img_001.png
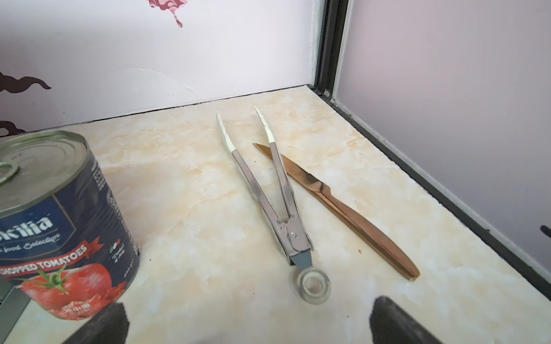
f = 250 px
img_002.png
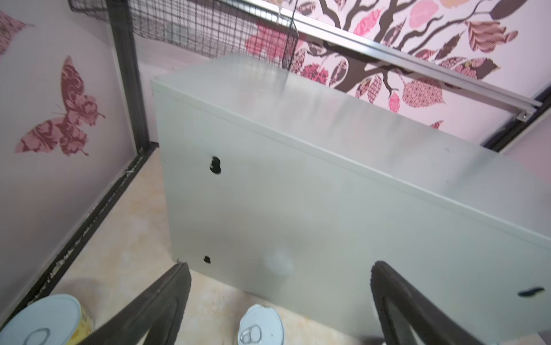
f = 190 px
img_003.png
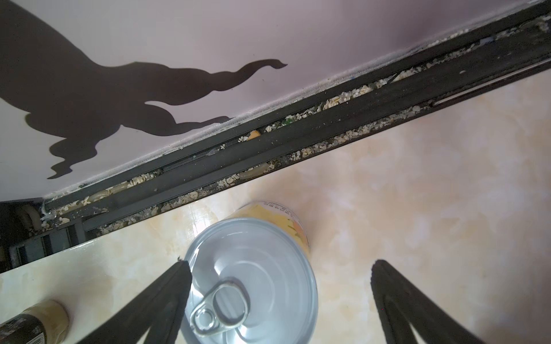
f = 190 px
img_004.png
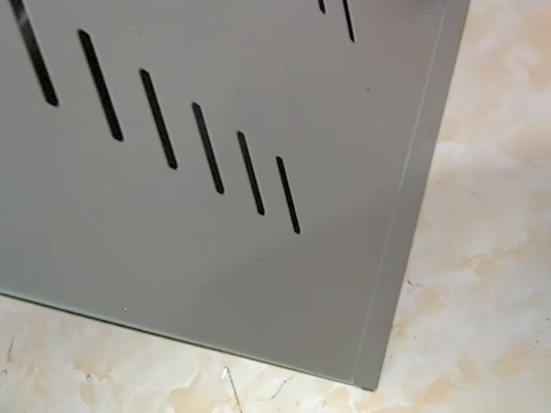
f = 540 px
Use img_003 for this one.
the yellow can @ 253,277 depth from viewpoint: 9.9 centimeters
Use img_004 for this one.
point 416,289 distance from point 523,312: 4.8 centimeters
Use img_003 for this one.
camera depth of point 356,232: 15.4 centimeters
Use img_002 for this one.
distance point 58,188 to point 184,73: 38.9 centimeters
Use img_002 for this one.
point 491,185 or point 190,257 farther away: Point 190,257
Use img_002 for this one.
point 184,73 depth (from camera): 21.5 centimeters
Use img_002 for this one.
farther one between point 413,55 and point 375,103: Point 375,103
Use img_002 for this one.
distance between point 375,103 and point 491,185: 45.4 centimeters
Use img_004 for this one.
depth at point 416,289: 25.1 centimeters
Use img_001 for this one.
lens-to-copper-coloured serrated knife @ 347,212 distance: 25.2 centimeters
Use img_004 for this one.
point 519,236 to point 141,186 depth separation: 7.0 centimeters
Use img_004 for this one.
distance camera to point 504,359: 21.7 centimeters
